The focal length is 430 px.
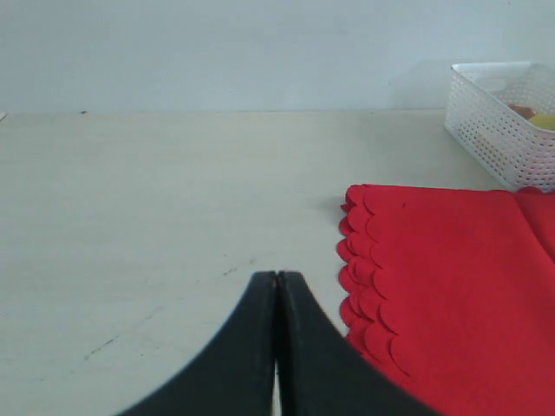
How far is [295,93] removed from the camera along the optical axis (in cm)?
68.2

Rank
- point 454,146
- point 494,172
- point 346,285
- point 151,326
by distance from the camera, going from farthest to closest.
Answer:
point 454,146 → point 494,172 → point 346,285 → point 151,326

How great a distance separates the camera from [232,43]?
631 mm

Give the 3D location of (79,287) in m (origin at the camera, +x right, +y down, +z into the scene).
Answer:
(-0.176, 0.088, 0.385)

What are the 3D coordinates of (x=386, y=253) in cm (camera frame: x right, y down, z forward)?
(10.7, 6.3, 41.7)

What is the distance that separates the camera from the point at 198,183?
0.52 metres

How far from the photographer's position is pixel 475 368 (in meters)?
0.32

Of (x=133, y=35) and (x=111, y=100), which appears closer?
(x=133, y=35)

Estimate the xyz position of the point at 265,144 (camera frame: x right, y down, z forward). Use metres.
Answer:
(-0.015, -0.063, 0.606)

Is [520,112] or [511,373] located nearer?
[511,373]

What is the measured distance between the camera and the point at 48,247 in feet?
1.40

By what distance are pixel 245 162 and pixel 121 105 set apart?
0.25m

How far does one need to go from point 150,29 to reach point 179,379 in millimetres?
623

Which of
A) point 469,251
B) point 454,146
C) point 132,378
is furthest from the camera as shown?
point 454,146

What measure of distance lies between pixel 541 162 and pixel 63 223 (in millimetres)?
524

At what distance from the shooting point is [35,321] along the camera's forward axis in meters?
0.35

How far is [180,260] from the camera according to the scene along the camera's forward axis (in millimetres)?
414

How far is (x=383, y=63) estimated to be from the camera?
2.177ft

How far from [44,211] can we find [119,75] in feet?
0.86

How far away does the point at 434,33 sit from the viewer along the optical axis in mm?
641

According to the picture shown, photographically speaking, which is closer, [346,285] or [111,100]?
[346,285]

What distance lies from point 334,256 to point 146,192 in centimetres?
23.5

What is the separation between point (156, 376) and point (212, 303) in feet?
0.24
